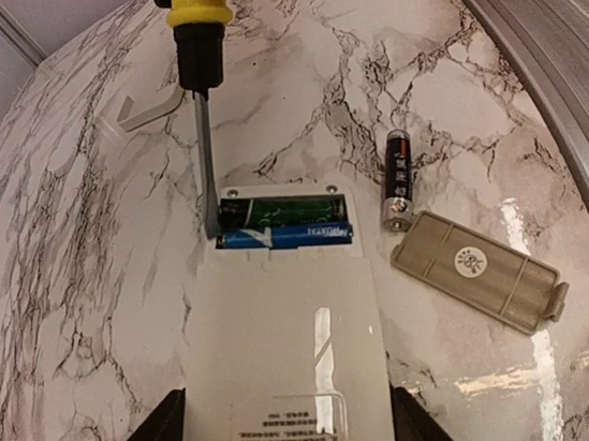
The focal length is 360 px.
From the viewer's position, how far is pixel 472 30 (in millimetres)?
167

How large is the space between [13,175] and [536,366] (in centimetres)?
45.9

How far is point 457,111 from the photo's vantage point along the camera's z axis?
144 millimetres

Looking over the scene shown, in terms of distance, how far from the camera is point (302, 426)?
80 mm

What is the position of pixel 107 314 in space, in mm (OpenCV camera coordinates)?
(-93, 47, 161)

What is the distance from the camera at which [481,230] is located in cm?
11.6

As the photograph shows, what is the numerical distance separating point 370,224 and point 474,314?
51 millimetres

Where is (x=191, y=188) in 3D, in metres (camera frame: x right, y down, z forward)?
(-0.053, -0.017, 0.182)

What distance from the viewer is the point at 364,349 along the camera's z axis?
92 millimetres

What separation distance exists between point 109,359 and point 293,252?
0.350ft

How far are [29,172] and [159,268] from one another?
253 mm

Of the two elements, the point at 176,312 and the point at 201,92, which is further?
the point at 176,312

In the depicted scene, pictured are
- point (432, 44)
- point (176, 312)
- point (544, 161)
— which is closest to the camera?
point (544, 161)

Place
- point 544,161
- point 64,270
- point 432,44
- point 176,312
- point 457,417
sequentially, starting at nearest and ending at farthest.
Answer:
point 457,417 < point 544,161 < point 176,312 < point 432,44 < point 64,270

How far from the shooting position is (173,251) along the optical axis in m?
0.164

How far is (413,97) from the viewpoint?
6.21 inches

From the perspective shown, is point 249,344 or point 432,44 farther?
point 432,44

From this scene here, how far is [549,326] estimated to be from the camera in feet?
0.300

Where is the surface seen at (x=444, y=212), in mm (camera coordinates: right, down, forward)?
(55, -3, 125)

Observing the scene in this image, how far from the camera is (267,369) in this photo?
0.089 meters

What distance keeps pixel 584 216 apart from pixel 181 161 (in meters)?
0.195

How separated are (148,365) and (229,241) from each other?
0.071 m

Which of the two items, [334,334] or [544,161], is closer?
[334,334]
